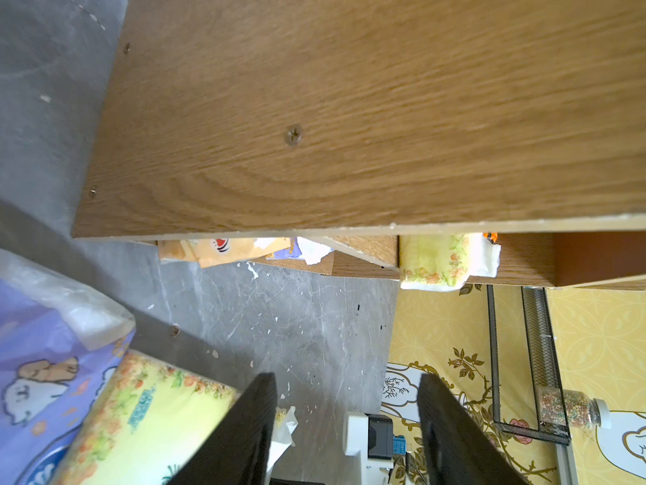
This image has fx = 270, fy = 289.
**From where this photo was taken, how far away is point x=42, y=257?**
17.1 centimetres

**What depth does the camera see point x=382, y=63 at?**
8.9 centimetres

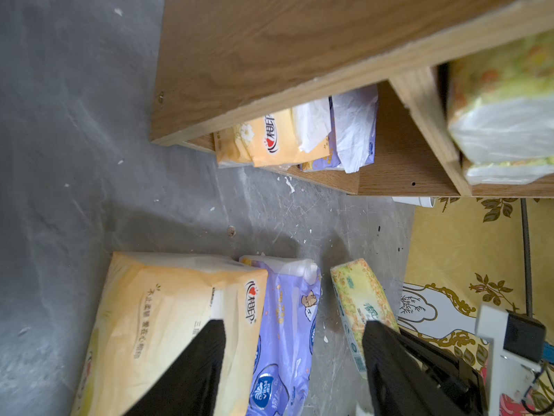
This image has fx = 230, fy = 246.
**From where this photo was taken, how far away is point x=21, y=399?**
13.3 centimetres

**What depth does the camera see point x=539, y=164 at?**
11.4 centimetres

